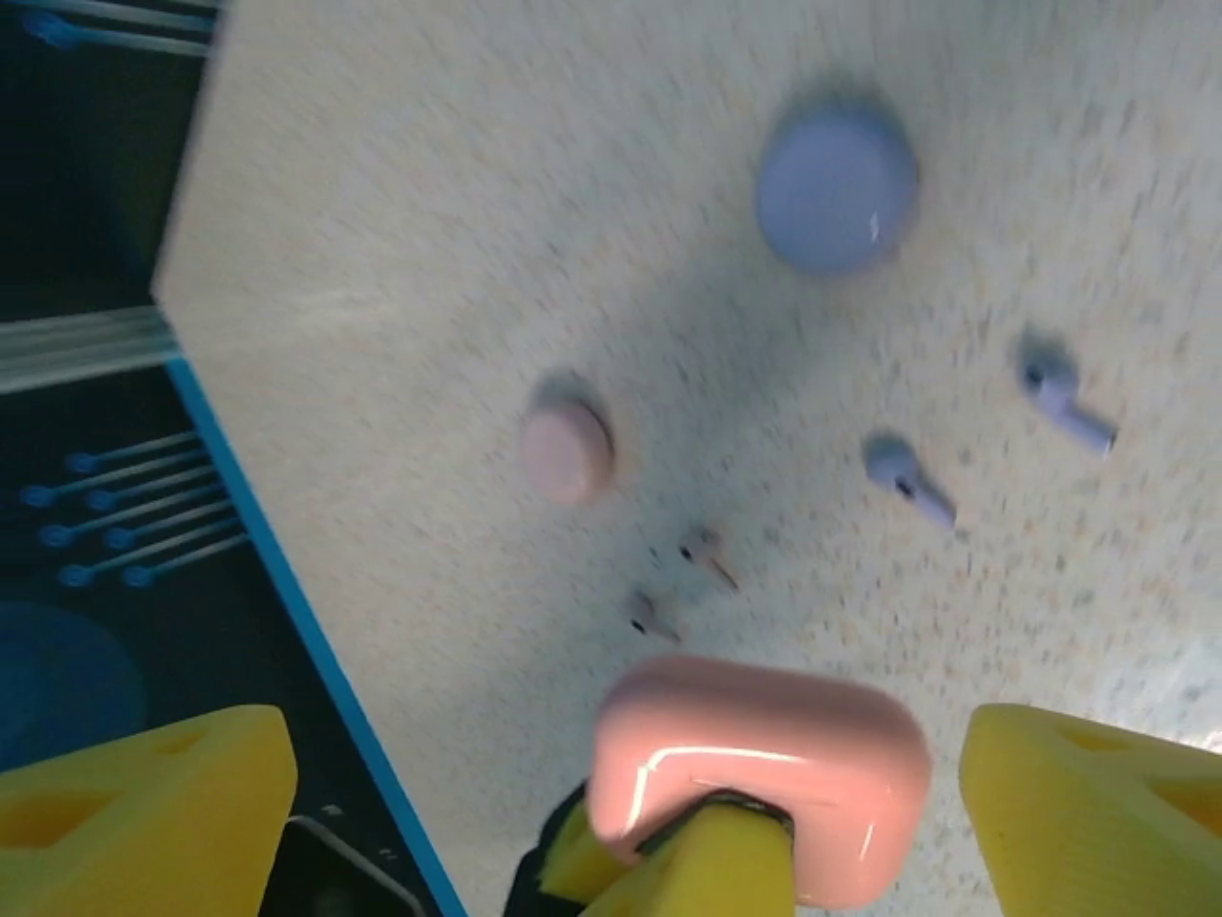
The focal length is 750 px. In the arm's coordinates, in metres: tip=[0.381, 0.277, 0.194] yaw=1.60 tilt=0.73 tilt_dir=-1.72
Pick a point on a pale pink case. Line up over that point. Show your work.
Pale pink case: at (825, 749)
Spot straight below the gripper: (1029, 425)
Offset right in the image ≈ 0.009 m, ignoring height (the point only appears left of the landing spot because of the viewpoint)
Offset up in the image ≈ -0.020 m
Image right, in the arm's axes = (cos(yaw), sin(yaw)) = (cos(1.60), sin(1.60)) = (-0.029, 1.000)
Image up, in the arm's axes = (-sin(yaw), cos(yaw)) = (-1.000, -0.029)
Move = offset right * image right + offset up * image up = 0.009 * (-0.029, 1.000) + (-0.020) * (-1.000, -0.029) = (0.020, 0.010) m
New position = tip + move = (0.381, 0.277) + (0.020, 0.010) = (0.401, 0.287) m
Distance to move = sqrt(0.020^2 + 0.010^2) = 0.022 m
Lined up to begin with (within 0.02 m)? 0.022 >= 0.02, so no
